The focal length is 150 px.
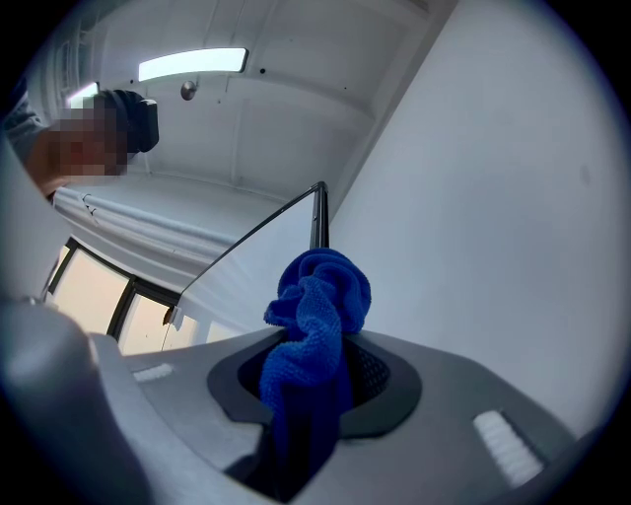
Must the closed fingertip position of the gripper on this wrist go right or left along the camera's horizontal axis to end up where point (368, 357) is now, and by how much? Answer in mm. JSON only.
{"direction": "right", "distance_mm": 34}

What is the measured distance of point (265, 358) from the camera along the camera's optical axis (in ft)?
0.219

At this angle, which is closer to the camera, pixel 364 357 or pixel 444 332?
pixel 364 357

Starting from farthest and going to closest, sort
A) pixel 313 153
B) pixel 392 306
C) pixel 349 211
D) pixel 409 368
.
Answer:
pixel 313 153 → pixel 349 211 → pixel 392 306 → pixel 409 368

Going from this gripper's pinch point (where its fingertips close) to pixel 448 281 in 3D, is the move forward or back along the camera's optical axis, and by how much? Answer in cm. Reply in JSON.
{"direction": "forward", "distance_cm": 19.1}

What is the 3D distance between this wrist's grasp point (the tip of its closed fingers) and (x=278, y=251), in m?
0.147

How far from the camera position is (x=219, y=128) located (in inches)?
52.69

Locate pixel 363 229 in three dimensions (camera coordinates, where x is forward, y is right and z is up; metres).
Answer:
(0.731, 0.241, 0.114)

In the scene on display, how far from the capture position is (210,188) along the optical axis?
171.1 centimetres

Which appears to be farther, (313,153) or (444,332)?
(313,153)

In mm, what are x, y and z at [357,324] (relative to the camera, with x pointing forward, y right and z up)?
(88, 27, -47)

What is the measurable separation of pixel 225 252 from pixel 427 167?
0.767 m

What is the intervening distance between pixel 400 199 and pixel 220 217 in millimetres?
1841

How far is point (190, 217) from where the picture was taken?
1.473 meters

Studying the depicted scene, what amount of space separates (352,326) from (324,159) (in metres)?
1.998

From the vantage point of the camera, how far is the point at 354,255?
2.404 feet

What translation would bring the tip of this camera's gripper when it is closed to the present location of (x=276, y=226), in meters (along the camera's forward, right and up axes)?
(0.183, -0.071, 0.104)

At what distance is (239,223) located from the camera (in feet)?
5.404

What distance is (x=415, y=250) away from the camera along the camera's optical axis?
1.381 ft

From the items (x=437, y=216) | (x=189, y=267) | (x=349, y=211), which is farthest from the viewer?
(x=189, y=267)

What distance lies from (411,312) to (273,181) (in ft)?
6.901

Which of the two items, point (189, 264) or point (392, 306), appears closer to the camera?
point (392, 306)

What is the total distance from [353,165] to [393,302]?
1702 millimetres

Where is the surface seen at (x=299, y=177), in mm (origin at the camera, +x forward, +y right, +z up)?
(1866, -219, 1000)

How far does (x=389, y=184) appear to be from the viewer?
0.610 metres

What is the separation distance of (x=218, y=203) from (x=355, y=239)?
1785 millimetres

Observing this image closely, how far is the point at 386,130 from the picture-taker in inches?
28.14
